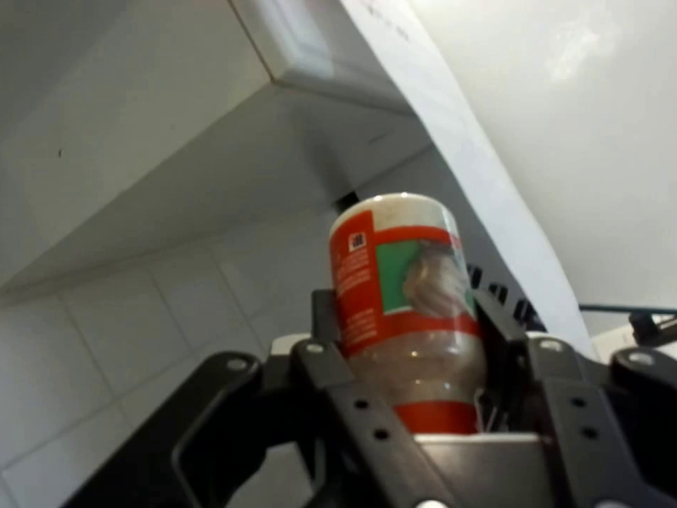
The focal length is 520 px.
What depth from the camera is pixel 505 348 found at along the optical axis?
13.6 cm

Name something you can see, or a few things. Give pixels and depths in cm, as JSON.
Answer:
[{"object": "orange-red spice bottle", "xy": [410, 310], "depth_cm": 14.3}]

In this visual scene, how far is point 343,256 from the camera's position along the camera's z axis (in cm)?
16.3

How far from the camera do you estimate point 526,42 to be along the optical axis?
3.234ft

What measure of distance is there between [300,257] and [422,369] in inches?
28.49

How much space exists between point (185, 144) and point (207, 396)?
232mm

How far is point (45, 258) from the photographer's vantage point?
378mm

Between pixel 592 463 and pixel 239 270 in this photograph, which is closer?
pixel 592 463

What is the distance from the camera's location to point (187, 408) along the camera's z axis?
0.101 meters

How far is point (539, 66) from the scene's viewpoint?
984mm

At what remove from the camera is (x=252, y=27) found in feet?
0.926

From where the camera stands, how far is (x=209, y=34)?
0.953 ft

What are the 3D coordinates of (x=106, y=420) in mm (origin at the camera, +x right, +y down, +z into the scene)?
(-200, 143, 435)

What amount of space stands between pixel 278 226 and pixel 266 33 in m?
0.566

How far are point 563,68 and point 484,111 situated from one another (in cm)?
15.1

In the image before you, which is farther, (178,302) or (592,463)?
(178,302)

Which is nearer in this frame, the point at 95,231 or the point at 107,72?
the point at 107,72

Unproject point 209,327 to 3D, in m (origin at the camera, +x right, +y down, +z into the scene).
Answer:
(-0.151, 0.085, 0.596)
